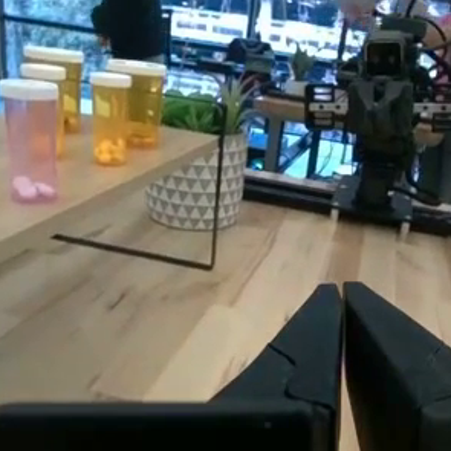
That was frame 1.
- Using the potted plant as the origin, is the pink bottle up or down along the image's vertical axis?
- up
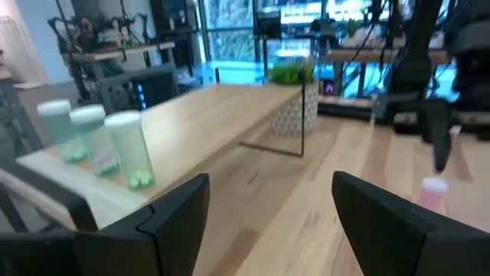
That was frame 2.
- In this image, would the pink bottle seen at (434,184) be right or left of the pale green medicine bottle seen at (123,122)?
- right
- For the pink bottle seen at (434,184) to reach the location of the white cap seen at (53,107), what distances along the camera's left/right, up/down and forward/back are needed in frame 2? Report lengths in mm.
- left by 434 millimetres; up by 91 millimetres; back by 83 millimetres
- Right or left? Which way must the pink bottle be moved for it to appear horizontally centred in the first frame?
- right
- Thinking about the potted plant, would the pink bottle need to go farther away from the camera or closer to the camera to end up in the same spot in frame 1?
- farther
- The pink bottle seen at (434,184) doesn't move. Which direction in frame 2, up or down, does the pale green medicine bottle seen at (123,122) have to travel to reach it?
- down
